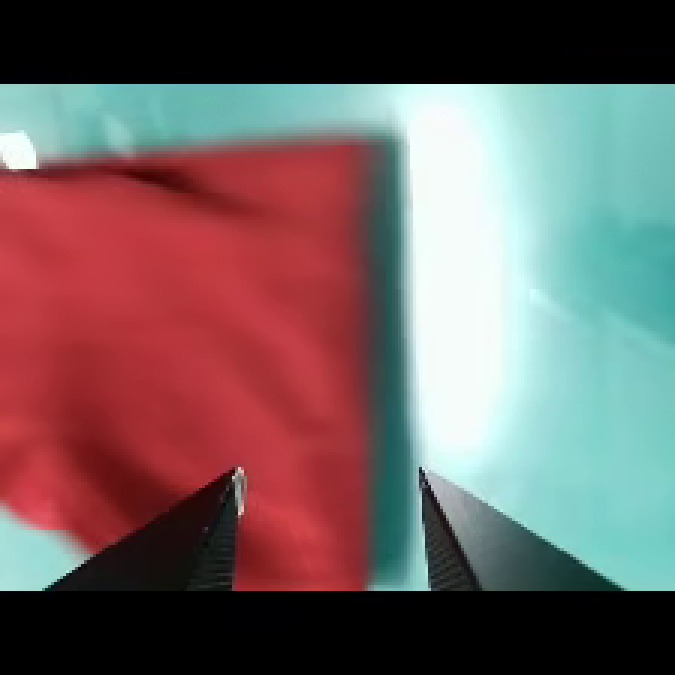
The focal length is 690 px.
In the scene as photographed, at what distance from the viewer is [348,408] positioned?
270mm

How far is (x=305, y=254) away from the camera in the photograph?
254mm

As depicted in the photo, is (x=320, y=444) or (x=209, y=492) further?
(x=320, y=444)

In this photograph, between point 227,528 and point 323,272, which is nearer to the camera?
point 227,528

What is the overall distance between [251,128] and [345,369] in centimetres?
9.7

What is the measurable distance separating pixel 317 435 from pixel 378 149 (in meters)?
0.113

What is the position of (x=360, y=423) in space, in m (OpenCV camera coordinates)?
(0.026, 0.019, 0.271)

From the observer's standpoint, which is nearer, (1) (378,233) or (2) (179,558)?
(2) (179,558)

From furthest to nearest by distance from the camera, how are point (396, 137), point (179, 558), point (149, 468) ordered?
point (149, 468), point (396, 137), point (179, 558)

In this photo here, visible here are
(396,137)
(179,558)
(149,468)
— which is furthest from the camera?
(149,468)

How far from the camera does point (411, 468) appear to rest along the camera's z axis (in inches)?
10.94

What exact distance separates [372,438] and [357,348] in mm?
40

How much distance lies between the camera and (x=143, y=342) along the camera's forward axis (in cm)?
30.7

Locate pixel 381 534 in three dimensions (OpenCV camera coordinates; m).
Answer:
(0.037, 0.068, 0.292)

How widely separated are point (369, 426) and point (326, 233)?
0.078 meters

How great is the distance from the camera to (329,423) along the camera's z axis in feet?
0.905

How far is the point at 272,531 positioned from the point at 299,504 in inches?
0.90

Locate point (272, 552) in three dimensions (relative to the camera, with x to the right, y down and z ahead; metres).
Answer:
(-0.009, 0.082, 0.317)

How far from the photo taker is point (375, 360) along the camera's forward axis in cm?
26.5

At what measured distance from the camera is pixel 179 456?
1.057 feet

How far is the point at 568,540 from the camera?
25.6cm

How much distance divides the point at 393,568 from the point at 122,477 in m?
0.139

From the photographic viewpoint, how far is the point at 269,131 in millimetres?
254
